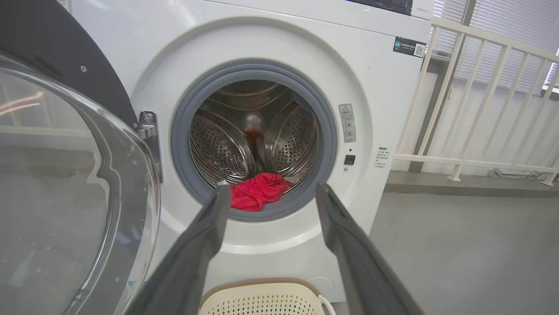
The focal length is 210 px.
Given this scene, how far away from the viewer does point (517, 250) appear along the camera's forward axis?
2.994 ft

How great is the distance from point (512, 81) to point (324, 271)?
184.5 centimetres

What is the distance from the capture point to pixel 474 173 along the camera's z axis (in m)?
1.605

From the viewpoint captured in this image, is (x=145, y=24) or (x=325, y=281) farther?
(x=325, y=281)

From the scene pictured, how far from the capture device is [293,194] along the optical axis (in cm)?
49.1

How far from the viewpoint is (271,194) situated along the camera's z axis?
507 mm

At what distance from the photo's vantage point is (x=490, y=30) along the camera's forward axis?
120.8 cm

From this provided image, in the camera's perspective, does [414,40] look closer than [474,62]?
Yes

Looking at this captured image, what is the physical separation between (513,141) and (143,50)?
2280 millimetres

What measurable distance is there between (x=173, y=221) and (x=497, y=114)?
2.068 metres

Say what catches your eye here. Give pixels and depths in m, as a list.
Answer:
- drum (219, 148): 0.750 m

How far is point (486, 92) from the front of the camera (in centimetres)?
135.3

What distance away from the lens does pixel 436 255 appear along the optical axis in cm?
85.1

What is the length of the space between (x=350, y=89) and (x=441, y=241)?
94.0cm

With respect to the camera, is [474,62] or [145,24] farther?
[474,62]

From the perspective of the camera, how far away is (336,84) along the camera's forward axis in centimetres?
38.4

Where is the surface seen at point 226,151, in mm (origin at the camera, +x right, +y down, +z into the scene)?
(-191, -60, 755)

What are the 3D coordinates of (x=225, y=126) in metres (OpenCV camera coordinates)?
(-0.185, -0.141, 0.721)
